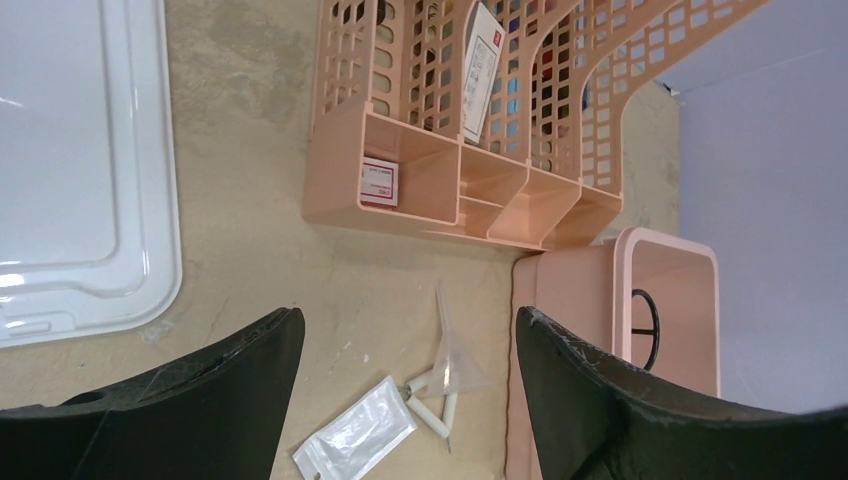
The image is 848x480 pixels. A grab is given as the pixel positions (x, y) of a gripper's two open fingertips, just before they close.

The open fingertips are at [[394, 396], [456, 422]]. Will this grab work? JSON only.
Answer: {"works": true}

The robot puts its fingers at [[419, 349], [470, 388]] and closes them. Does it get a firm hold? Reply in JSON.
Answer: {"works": true}

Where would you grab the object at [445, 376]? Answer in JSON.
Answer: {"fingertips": [[422, 357], [466, 385]]}

